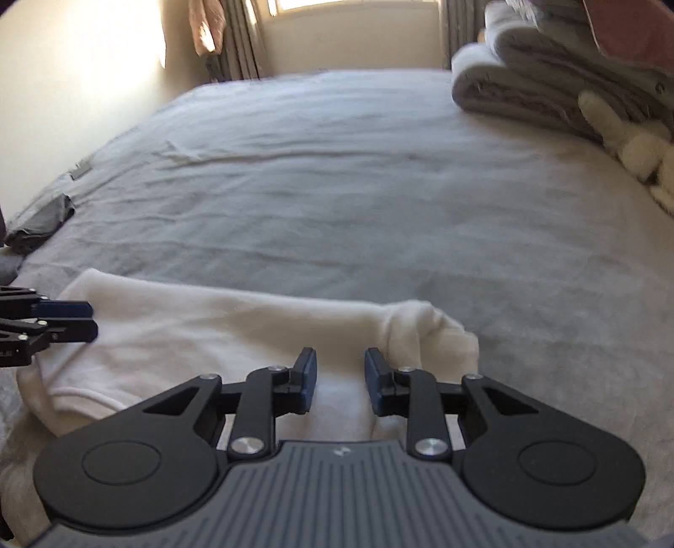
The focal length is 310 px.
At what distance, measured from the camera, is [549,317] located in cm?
19.6

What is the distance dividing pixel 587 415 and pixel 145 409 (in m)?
0.222

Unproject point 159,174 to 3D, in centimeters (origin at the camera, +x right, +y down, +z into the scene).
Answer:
(-34.7, -20.4, 51.1)

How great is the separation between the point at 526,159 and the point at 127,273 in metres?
0.556

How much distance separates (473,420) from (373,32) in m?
2.608

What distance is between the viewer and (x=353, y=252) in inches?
10.85

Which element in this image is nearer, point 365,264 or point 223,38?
point 365,264

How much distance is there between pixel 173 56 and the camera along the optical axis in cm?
175.4

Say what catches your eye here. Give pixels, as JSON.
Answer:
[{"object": "dark grey cloth", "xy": [42, 219]}]

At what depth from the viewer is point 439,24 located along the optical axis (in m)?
1.581

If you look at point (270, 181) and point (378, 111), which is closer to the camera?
point (270, 181)

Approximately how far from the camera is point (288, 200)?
14.15 inches

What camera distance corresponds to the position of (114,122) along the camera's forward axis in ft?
4.837

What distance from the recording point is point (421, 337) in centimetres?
15.6

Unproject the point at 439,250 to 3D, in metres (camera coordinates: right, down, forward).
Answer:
(0.088, -0.026, 0.265)

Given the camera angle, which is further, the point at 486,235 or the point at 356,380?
the point at 486,235

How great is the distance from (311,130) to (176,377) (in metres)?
0.525

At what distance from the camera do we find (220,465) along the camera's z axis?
5.2 centimetres
